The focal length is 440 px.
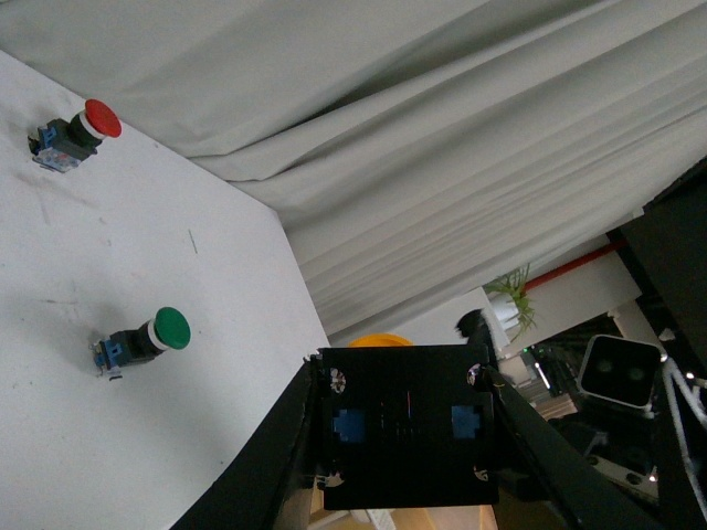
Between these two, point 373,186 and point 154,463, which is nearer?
point 154,463

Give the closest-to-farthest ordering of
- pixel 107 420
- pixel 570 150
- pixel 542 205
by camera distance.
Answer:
pixel 107 420 → pixel 570 150 → pixel 542 205

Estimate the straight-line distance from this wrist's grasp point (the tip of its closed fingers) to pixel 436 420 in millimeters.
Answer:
21

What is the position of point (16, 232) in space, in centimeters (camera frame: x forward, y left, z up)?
(35.5, 27.5, 3.2)

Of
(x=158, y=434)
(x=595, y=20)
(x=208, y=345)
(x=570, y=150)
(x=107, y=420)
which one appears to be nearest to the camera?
(x=107, y=420)

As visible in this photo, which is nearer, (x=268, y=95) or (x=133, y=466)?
(x=133, y=466)

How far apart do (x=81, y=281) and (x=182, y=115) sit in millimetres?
289

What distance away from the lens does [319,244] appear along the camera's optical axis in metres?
1.01

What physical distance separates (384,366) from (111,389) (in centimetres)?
36.7

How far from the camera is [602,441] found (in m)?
0.24

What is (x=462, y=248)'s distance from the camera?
1485 millimetres

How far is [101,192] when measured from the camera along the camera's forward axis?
0.47 meters

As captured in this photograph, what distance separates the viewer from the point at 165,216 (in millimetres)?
561

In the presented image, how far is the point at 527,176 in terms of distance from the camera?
1.16 m

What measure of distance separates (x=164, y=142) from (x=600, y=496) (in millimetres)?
678

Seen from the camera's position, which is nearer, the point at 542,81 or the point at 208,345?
the point at 208,345

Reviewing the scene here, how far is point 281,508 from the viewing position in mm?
61

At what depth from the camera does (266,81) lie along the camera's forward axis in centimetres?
57.4

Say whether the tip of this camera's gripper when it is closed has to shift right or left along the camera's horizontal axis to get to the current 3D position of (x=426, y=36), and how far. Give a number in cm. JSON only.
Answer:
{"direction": "right", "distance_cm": 9.3}

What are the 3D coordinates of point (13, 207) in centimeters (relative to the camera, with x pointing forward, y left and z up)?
(36.3, 28.4, 5.4)

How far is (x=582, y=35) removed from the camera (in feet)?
2.30

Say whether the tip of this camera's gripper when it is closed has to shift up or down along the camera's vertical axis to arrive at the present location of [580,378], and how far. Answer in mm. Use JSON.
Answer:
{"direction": "down", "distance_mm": 41}

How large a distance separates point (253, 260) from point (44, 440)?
1.529 ft

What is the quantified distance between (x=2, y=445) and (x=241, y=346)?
1.064ft

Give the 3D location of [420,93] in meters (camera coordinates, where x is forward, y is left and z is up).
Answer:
(0.712, -0.107, 0.289)

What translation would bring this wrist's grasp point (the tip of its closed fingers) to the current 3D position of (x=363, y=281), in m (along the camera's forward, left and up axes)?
(1.272, -0.022, -0.009)
